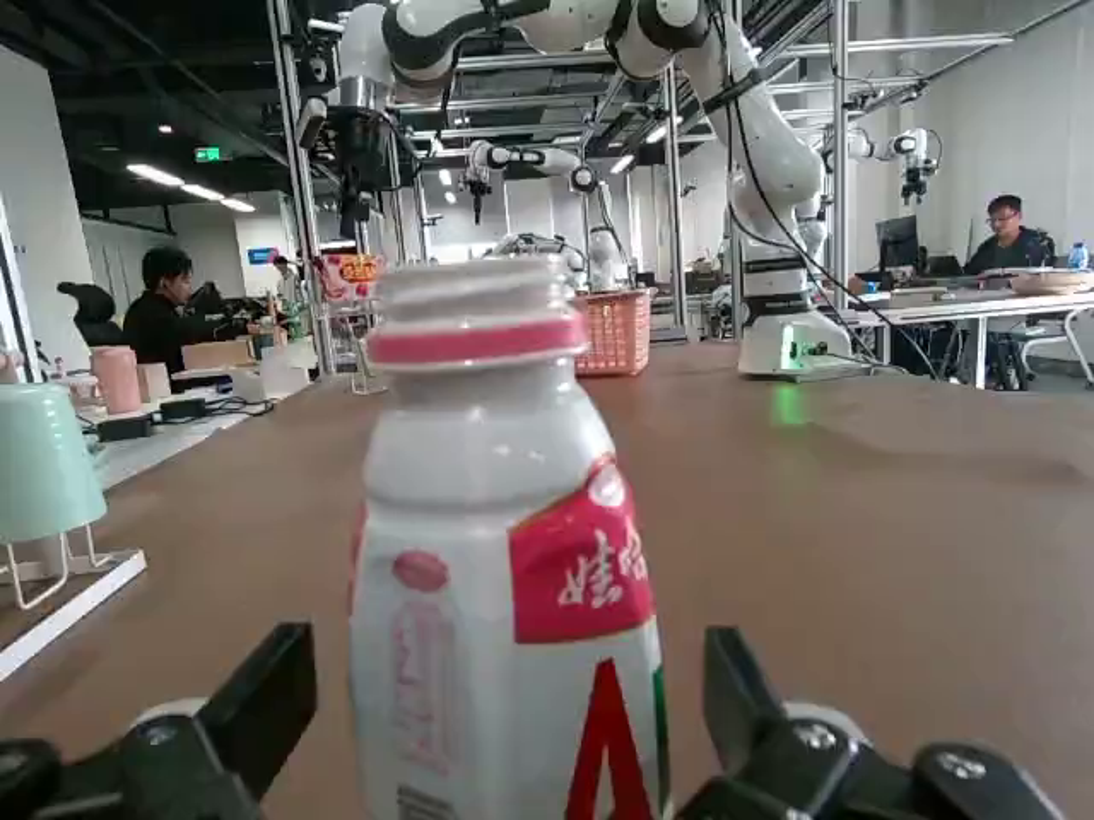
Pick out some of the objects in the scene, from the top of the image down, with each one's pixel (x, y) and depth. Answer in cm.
pink plastic basket: [617, 323], 135.8 cm
pink cup: [115, 368], 148.7 cm
cardboard box: [154, 385], 169.1 cm
light green cup: [48, 482], 37.4 cm
white plastic bottle: [506, 655], 11.8 cm

